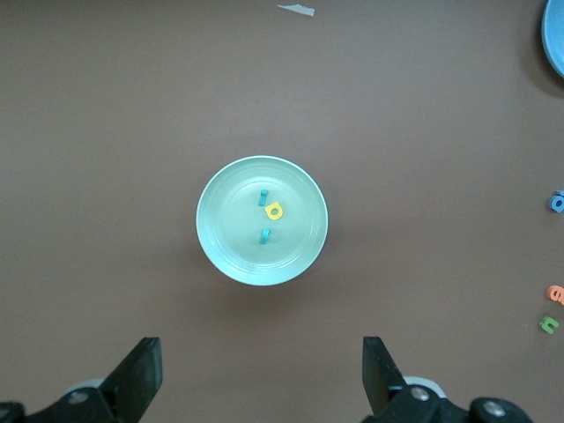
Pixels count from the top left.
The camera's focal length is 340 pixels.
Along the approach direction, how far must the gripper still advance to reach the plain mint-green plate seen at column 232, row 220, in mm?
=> about 371 mm
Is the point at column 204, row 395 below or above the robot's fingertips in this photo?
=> below
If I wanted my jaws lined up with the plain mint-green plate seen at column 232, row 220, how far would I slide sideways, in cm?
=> left: 7.2 cm
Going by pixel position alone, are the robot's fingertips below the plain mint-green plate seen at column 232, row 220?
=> yes
